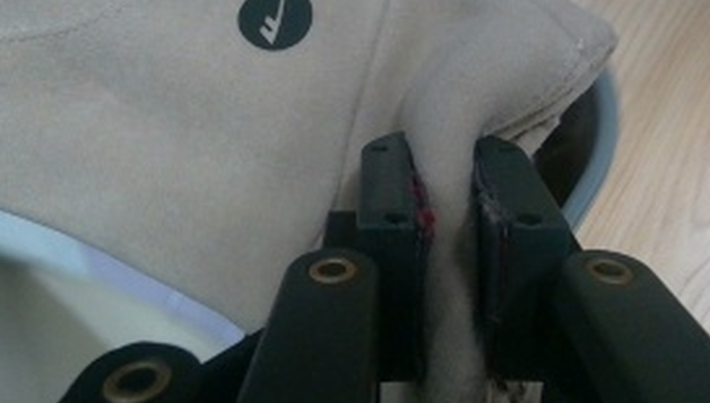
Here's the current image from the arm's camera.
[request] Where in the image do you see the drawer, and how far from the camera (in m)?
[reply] drawer not visible
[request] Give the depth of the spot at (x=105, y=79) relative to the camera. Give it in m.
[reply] 0.115
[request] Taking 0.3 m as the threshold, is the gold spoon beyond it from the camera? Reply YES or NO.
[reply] no gold spoon visible
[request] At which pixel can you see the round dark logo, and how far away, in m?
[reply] (x=274, y=16), 0.130 m
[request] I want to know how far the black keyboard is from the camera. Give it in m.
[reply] no black keyboard in view
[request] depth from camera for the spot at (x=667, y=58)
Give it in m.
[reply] 0.213
